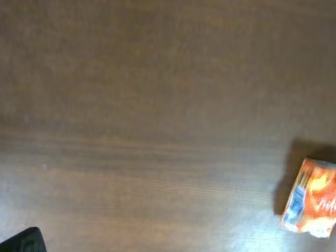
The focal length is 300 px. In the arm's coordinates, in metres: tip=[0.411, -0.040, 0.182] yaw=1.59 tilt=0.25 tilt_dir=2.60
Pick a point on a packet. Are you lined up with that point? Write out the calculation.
Packet: pixel (321, 196)
Spot straight below the gripper: (167, 121)
Offset right in the image ≈ 0.147 m
Offset up in the image ≈ -0.071 m
Image right, in the arm's axes = (cos(yaw), sin(yaw)) = (cos(1.59), sin(1.59)) = (-0.019, 1.000)
Image up, in the arm's axes = (-sin(yaw), cos(yaw)) = (-1.000, -0.019)
Move = offset right × image right + offset up × image up = 0.147 × (-0.019, 1.000) + (-0.071) × (-1.000, -0.019) = (0.068, 0.148) m
New position = tip + move = (0.411, -0.040) + (0.068, 0.148) = (0.479, 0.108) m
Length of the move = √(0.068² + 0.148²) = 0.163 m
Lined up (within 0.02 m)? 0.163 ≥ 0.02, so no
